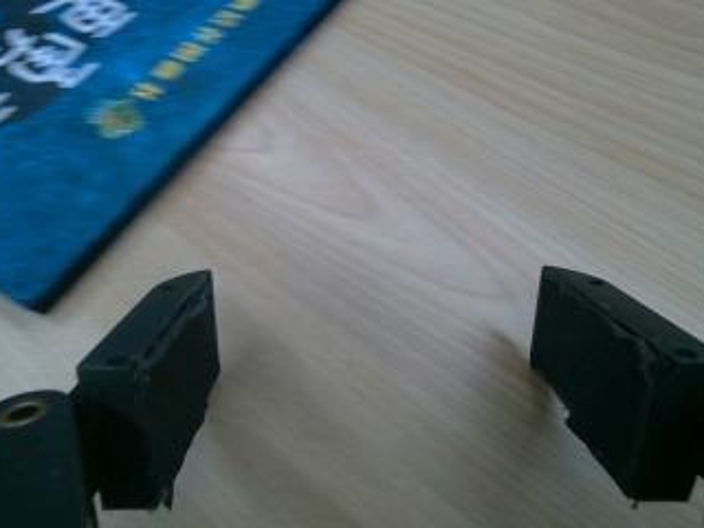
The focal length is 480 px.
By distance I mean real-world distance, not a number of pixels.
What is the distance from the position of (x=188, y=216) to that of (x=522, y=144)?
0.096 metres

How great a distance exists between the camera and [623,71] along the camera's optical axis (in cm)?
15.4

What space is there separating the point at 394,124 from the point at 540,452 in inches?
3.71

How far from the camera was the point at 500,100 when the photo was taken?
14.7cm

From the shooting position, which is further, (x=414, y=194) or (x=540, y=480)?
(x=414, y=194)

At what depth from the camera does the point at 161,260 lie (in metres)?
0.118

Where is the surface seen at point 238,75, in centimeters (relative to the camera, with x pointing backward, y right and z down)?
(-14.1, -3.4, -5.6)

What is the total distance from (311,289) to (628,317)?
0.222ft

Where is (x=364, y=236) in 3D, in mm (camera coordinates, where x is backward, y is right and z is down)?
(-123, 3, -7)

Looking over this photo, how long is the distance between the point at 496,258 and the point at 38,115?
131 millimetres

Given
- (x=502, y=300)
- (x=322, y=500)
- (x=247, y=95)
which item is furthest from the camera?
(x=247, y=95)

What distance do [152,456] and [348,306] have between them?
0.197 ft

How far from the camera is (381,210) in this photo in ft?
0.417

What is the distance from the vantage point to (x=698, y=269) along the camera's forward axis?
12.1 cm

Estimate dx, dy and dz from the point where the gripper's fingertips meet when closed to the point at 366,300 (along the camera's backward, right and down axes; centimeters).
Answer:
(-0.2, -0.2, 0.2)

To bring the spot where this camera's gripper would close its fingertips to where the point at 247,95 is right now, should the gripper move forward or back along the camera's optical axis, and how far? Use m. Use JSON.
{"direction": "forward", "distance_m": 0.031}

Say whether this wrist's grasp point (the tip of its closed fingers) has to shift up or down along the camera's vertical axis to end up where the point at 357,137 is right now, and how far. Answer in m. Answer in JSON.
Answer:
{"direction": "up", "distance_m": 0.043}

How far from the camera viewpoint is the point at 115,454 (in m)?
0.061

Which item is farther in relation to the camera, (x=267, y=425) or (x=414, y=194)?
(x=414, y=194)

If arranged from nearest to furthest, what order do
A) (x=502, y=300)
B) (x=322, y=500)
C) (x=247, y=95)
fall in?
(x=322, y=500)
(x=502, y=300)
(x=247, y=95)

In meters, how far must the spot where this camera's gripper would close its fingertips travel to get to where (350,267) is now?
0.010

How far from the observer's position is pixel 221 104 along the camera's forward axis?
0.136 m

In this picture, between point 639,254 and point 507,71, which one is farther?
point 507,71

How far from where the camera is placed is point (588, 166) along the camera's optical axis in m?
0.136

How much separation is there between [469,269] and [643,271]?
0.142 feet

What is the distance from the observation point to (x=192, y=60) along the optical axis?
0.143 meters

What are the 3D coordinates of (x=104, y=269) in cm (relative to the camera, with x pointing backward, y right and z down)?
(-11.7, -6.2, 0.1)
